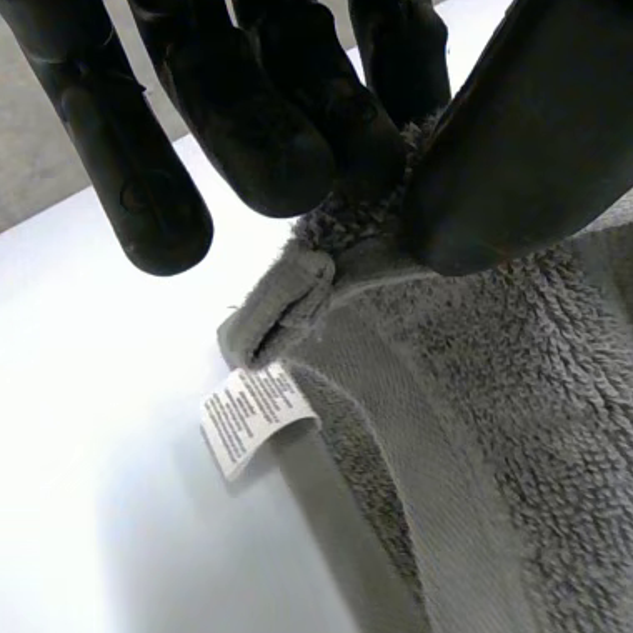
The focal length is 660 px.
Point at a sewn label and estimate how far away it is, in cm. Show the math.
Pixel: (252, 418)
Edges: (207, 446), (293, 380)
Size in the image = √((293 − 207)² + (446 − 380)²) = 108 px
True size ≈ 4.3 cm
Depth = focal length × true size / size in the image = 660 × 4.3 / 108 = 26.3 cm
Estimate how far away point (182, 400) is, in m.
0.295
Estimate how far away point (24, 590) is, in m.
0.237
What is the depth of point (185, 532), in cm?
23.4
